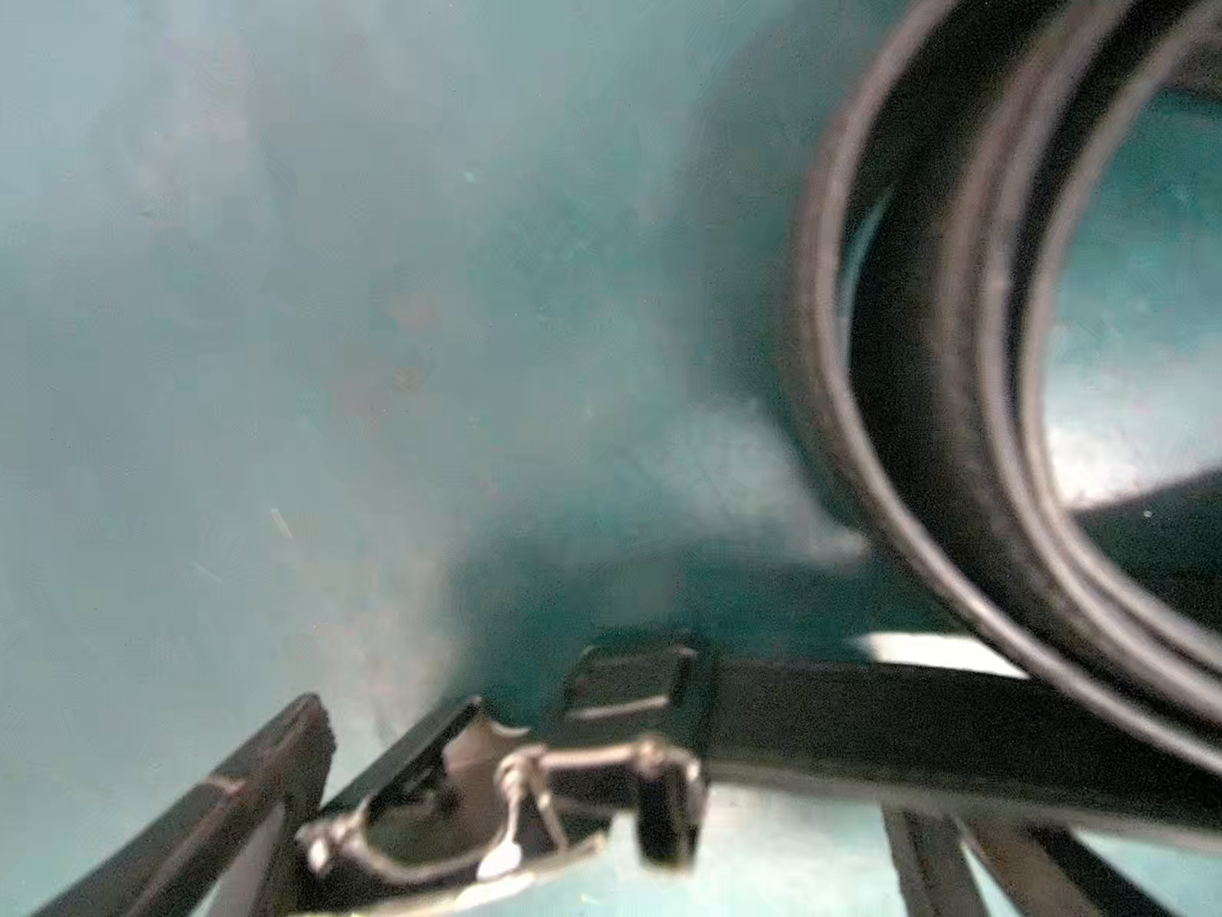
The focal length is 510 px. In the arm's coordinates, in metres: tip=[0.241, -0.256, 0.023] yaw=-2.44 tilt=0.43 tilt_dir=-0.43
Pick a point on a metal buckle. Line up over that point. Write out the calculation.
Metal buckle: at (413, 854)
Spot straight below the gripper: (583, 738)
Error right in the picture: about -0.021 m
Error up in the picture: about -0.003 m
Picture right, in the arm's axes = (cos(yaw), sin(yaw)) = (cos(-2.44), sin(-2.44)) = (-0.764, -0.645)
Picture up, in the arm's axes = (-sin(yaw), cos(yaw)) = (0.645, -0.764)
Move = error right * picture right + error up * picture up = -0.021 * (-0.764, -0.645) + (-0.003) * (0.645, -0.764) = (0.014, 0.016) m
New position = tip + move = (0.241, -0.256) + (0.014, 0.016) = (0.255, -0.240) m
Length of the move = sqrt(0.014^2 + 0.016^2) = 0.021 m
Lined up before the move (within 0.02 m)? 0.021 >= 0.02, so no
